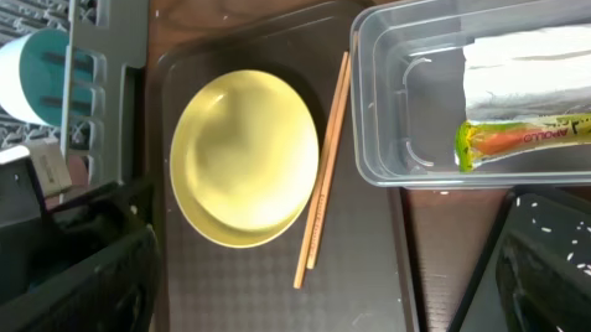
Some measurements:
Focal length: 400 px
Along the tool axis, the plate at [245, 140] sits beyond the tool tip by 322 mm.
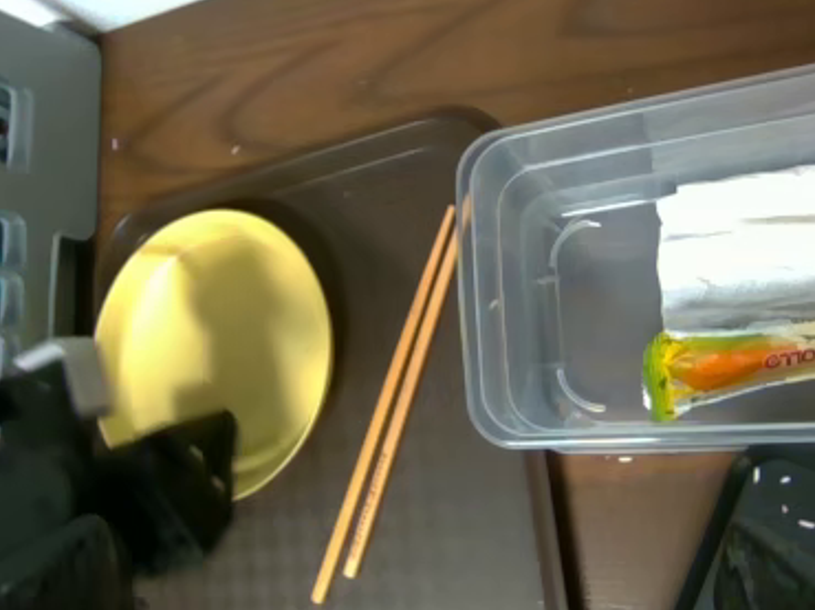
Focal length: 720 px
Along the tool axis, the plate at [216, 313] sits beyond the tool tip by 356 mm.
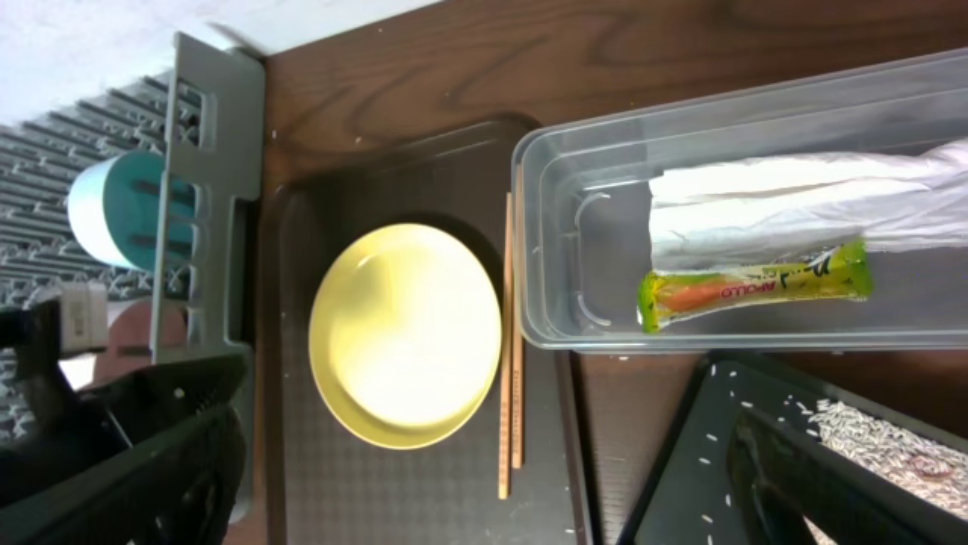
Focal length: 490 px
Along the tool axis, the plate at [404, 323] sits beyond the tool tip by 299 mm.
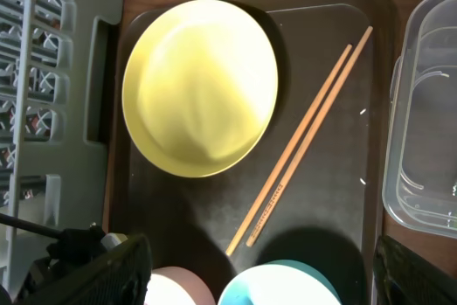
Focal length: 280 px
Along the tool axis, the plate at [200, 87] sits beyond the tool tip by 245 mm.
